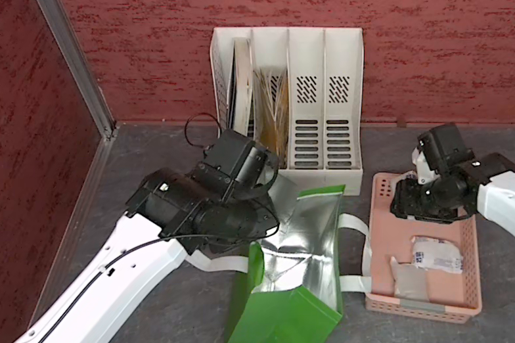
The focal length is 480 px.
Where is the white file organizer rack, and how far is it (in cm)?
(288, 96), 104.5 cm
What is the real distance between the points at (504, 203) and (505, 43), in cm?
61.1
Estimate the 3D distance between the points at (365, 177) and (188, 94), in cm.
49.8
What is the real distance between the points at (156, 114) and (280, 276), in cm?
57.4
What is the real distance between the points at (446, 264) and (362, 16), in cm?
55.0
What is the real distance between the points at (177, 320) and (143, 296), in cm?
48.3
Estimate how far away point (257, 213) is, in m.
0.65
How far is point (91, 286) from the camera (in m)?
0.43
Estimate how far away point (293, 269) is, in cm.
96.7
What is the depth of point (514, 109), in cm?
123.5
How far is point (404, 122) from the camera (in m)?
1.26
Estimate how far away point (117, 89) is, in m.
1.19
